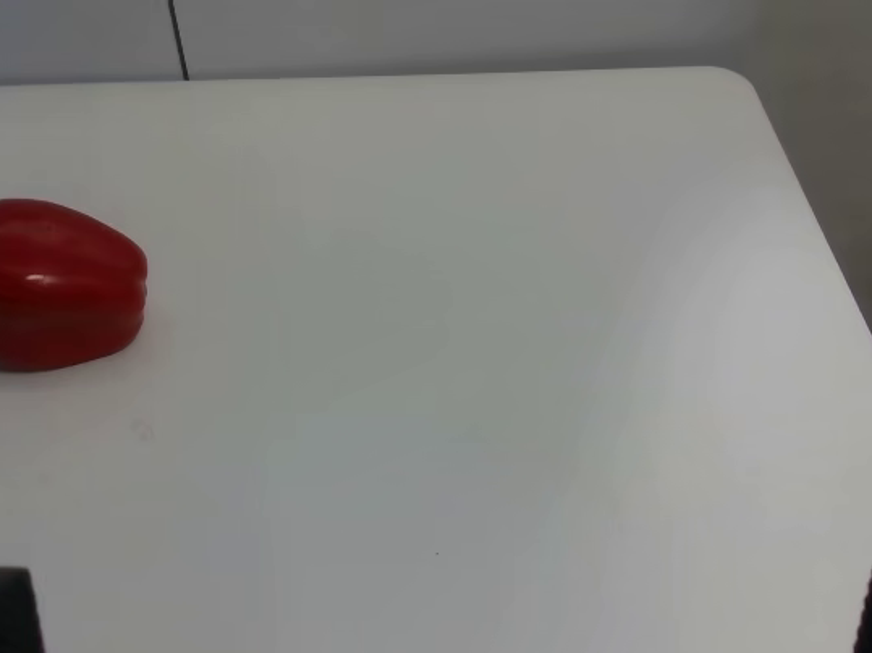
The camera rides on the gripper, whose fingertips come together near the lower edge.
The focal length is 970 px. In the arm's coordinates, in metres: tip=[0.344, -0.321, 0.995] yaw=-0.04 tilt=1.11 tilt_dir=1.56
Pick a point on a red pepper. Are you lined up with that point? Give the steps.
Red pepper: at (52, 291)
Where the gripper would land if lowered straight down: below the picture
Error right in the picture ≈ -0.191 m
Error up in the picture ≈ 0.280 m
Picture right, in the arm's axes = (cos(yaw), sin(yaw)) = (cos(-0.04), sin(-0.04)) = (0.999, -0.040)
Picture up, in the arm's axes = (-sin(yaw), cos(yaw)) = (0.040, 0.999)
Move = error right × picture right + error up × picture up = -0.191 × (0.999, -0.040) + 0.280 × (0.040, 0.999) = (-0.180, 0.287) m
Goal = tip + move = (0.344, -0.321) + (-0.180, 0.287) = (0.164, -0.034) m
Length of the move = √((-0.180)² + 0.287²) = 0.339 m
Lined up (within 0.02 m)? 0.339 ≥ 0.02, so no
